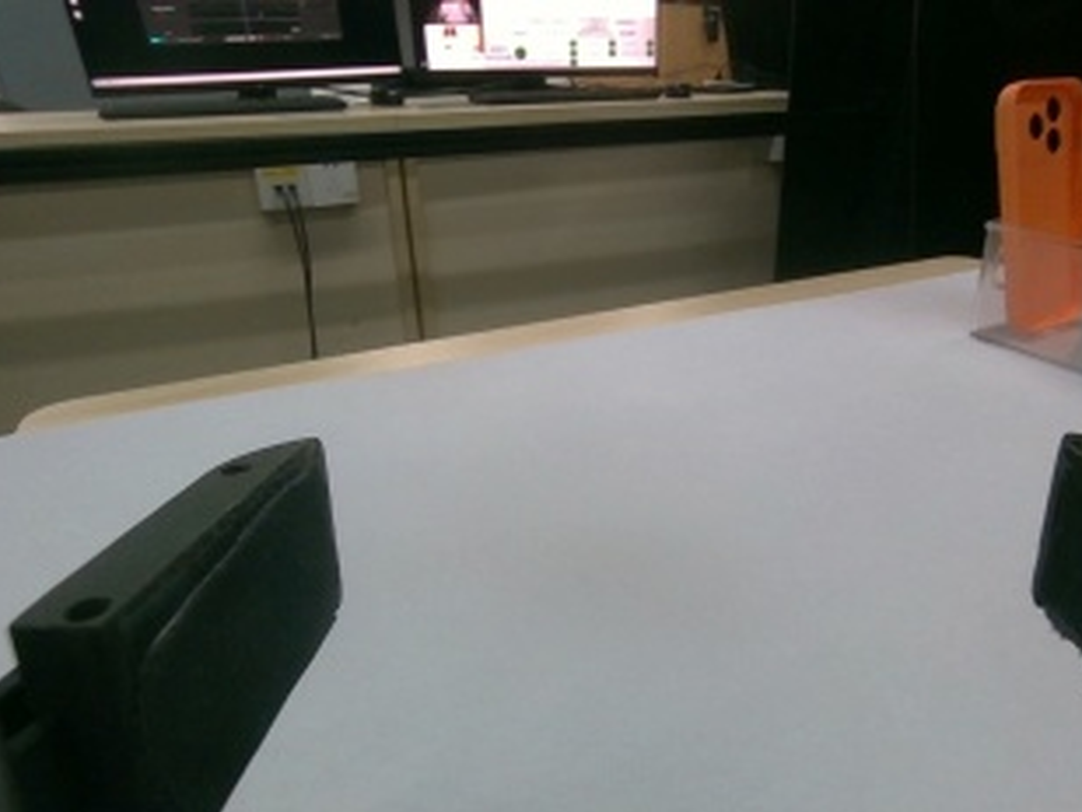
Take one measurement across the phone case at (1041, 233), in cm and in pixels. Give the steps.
True size ≈ 15.0 cm
Edges: (1041, 82), (1041, 330)
Size in pixels = 330 - 82 = 248 px
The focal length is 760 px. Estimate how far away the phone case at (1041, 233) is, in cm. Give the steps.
Distance = focal length * true size / size in pixels = 760 * 15.0 / 248 = 46.0 cm
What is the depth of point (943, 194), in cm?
139.8
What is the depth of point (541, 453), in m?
0.345
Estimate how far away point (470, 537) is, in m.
0.285
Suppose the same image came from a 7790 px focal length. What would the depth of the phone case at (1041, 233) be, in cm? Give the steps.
Distance = focal length * true size / size in pixels = 7790 * 15.0 / 248 = 471.2 cm
